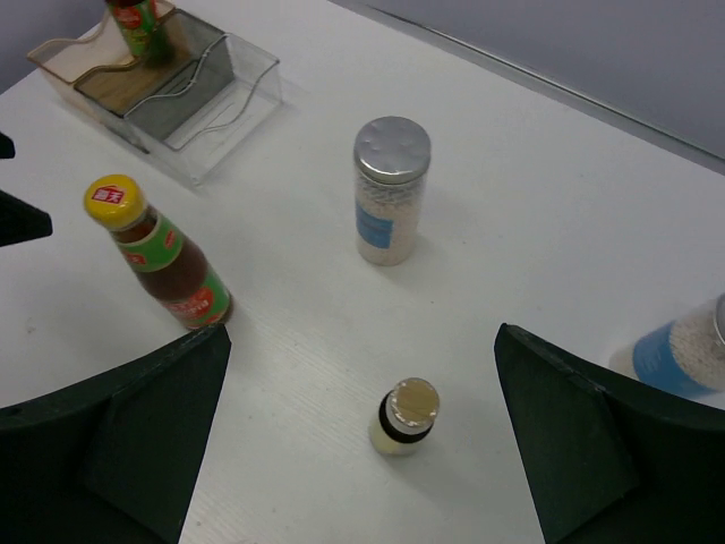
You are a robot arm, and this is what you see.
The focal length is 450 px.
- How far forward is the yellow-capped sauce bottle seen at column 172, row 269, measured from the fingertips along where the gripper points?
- approx. 127 millimetres
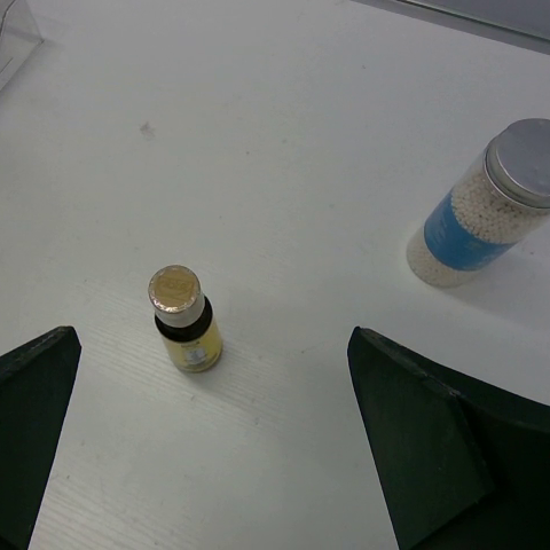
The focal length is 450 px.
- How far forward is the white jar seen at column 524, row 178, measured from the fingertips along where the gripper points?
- approx. 129 millimetres
